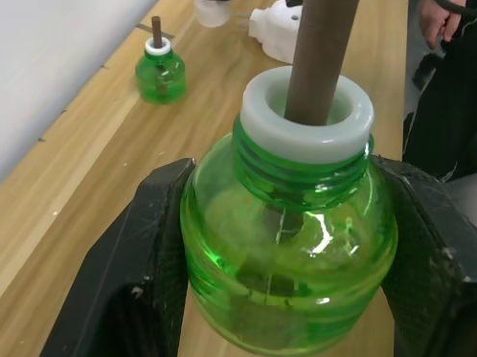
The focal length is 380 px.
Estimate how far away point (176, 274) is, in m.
0.070
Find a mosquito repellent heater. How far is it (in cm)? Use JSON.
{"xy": [274, 27], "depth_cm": 37.7}
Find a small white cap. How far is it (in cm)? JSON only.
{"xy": [212, 11], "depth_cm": 29.8}
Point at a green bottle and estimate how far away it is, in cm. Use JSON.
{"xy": [284, 270], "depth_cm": 6.5}
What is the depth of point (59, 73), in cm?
31.6
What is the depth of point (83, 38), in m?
0.337
